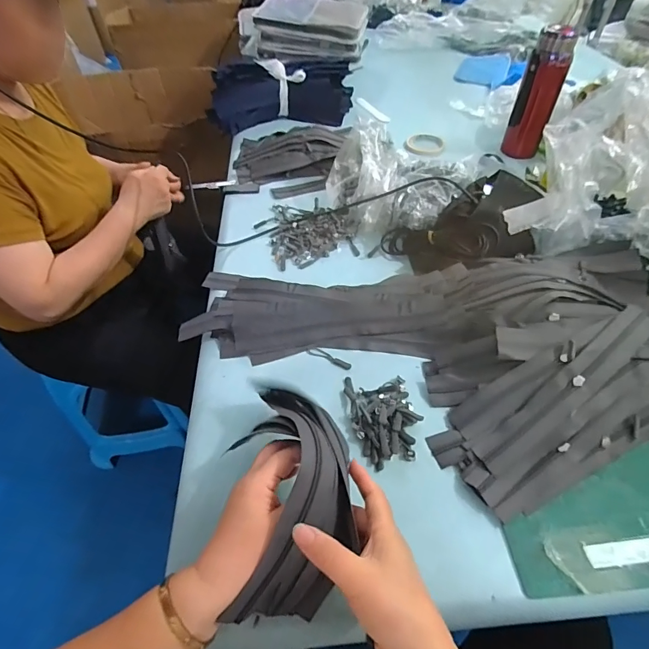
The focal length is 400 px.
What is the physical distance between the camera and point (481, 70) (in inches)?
48.46

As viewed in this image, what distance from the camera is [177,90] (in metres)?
1.478

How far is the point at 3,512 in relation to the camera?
3.787 feet

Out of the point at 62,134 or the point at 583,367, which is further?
the point at 62,134

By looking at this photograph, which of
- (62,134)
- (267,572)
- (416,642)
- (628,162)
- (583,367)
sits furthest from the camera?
(62,134)

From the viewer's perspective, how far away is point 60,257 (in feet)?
2.101

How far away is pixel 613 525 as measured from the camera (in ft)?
1.306

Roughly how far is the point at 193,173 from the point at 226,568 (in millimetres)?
1204

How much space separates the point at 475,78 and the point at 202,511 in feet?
4.427

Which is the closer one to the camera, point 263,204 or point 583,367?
point 583,367

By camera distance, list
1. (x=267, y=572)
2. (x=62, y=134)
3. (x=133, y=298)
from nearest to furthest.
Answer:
(x=267, y=572)
(x=62, y=134)
(x=133, y=298)

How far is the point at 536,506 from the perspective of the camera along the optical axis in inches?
16.10

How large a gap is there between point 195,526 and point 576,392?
1.419ft

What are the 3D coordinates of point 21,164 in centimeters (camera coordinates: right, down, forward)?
(-45.8, -24.2, 60.4)

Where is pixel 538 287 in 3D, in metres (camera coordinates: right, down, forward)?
(0.278, -0.049, 0.519)

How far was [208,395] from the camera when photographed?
1.617ft

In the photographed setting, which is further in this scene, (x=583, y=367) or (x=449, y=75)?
(x=449, y=75)

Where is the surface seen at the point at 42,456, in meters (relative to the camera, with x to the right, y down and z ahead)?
(-0.855, 0.400, 1.213)

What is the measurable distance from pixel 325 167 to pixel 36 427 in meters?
1.162

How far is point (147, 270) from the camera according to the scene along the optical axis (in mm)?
848

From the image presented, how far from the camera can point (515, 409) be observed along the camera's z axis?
0.458 m

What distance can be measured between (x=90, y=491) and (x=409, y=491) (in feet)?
3.789

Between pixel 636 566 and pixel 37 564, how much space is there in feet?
4.663
